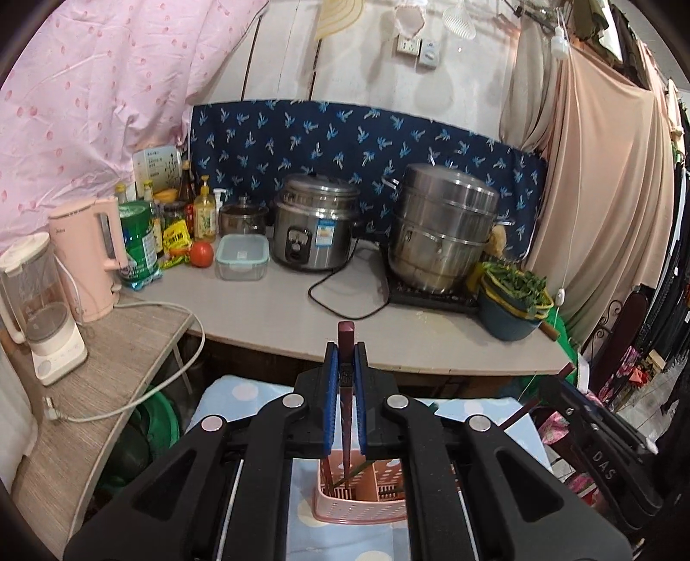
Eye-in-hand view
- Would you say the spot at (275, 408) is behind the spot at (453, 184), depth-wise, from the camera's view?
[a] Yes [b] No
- b
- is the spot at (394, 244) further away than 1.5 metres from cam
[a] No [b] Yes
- a
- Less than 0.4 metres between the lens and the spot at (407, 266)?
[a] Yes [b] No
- b
